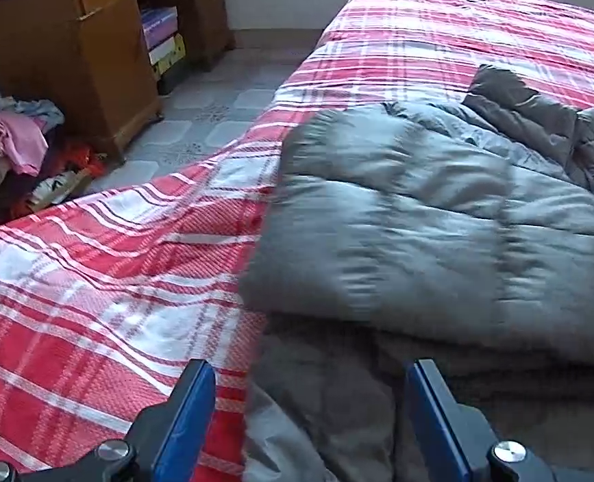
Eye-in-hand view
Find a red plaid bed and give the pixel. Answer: (44, 307)
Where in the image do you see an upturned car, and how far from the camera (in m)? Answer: No upturned car in view, so I can't say.
